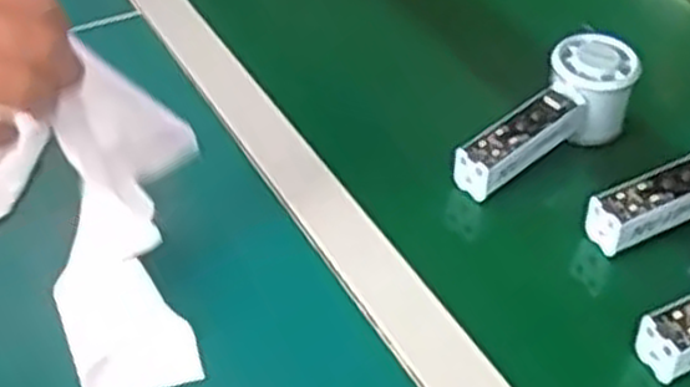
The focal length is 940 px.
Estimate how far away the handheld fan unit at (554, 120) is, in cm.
64.0
